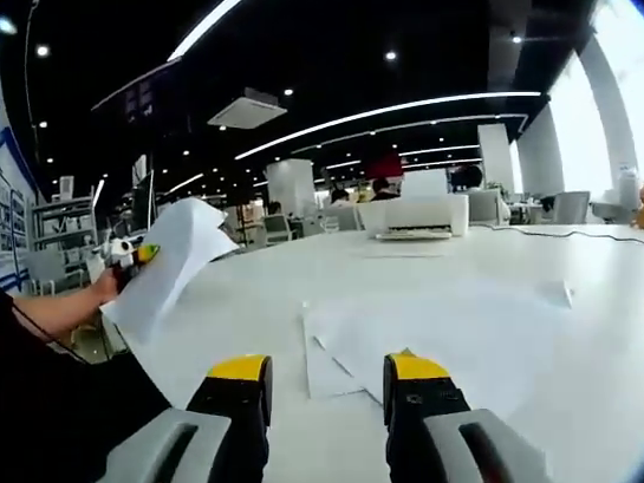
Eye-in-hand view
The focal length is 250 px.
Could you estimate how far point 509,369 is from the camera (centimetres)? 13.7 cm or so.
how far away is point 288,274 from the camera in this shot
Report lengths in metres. It's roughly 0.561 m from the lens.
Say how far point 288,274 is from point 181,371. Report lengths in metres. Somewhere around 0.376 m.
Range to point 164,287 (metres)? Maybe 0.335 m.
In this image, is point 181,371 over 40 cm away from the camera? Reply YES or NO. NO
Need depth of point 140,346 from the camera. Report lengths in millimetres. Depth: 238 mm.
